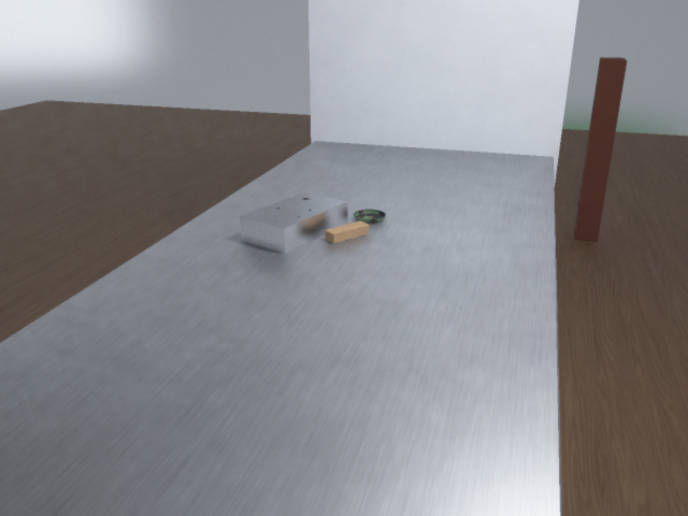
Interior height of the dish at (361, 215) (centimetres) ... 0.7
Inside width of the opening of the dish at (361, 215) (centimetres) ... 5.0
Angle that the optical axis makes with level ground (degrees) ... 23
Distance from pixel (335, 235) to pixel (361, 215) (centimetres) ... 12.9
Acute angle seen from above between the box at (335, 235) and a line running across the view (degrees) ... 38
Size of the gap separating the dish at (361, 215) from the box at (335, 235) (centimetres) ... 2.9
